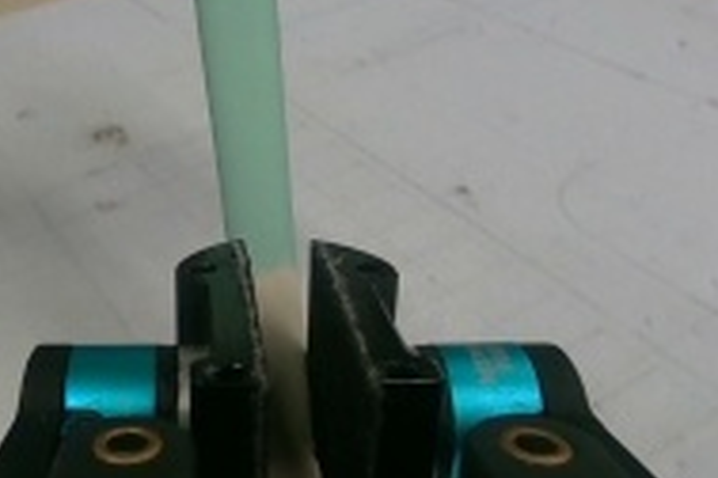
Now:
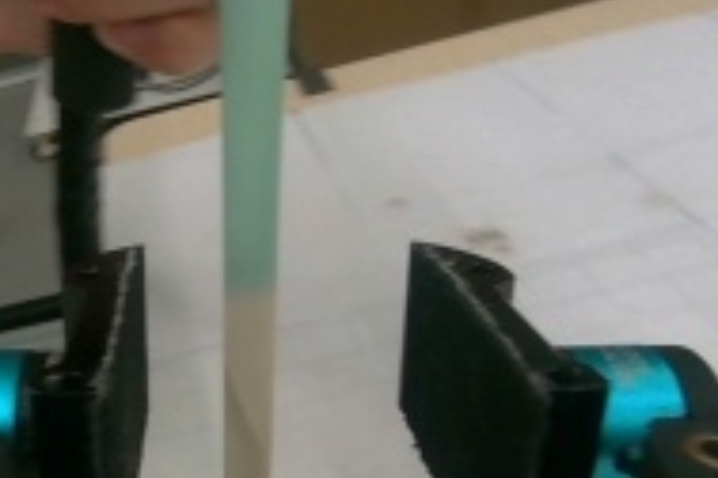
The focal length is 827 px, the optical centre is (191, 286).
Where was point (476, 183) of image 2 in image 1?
[98, 88]
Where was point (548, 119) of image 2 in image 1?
[159, 27]
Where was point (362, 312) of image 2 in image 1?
out of view
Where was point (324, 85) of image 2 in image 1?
out of view
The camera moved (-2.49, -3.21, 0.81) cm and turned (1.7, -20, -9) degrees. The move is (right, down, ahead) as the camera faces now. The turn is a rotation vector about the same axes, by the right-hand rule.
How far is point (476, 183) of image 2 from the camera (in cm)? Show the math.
Match in image 1: (98, 88)
Lens distortion: small
With the camera's turn undone = (98, 88) rotated by (-1.7, 20, 9) degrees = (421, 119)
Parallax in y = 119 - 183 = -64 px
Pixels from centre = 119 - 286 = -167 px
Depth = (focal length * move down - pixels from centre * move ahead) / parallax = (827 * (-3.21) - (-167) * 0.81) / (-64) = (-2654.67 - (-135.27)) / (-64) = -2519.4 / (-64) = 39.4 cm
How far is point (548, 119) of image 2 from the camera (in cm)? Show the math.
Match in image 1: (159, 27)
Lens distortion: small
With the camera's turn undone = (159, 27) rotated by (-1.7, 20, 9) degrees = (496, 61)
Parallax in y = 61 - 119 = -58 px
Pixels from centre = 61 - 286 = -225 px
Depth = (focal length * move down - pixels from centre * move ahead) / parallax = (827 * (-3.21) - (-225) * 0.81) / (-58) = (-2654.67 - (-182.25)) / (-58) = -2472.42 / (-58) = 42.6 cm
